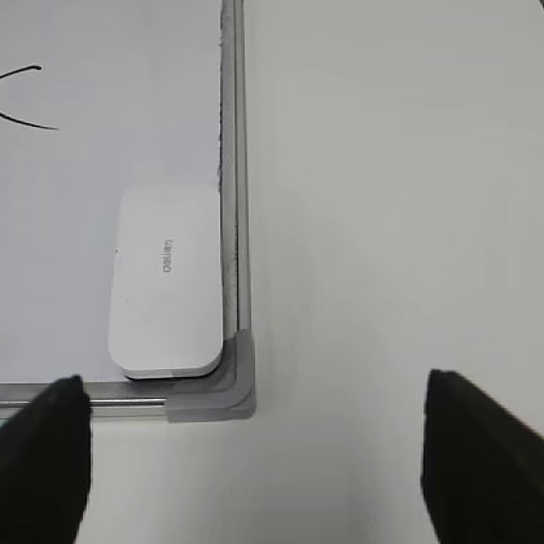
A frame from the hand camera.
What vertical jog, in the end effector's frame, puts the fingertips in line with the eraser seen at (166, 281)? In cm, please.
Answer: 8.1 down
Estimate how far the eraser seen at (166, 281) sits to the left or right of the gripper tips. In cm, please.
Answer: 4.9 left
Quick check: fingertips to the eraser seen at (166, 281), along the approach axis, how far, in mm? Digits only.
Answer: 245
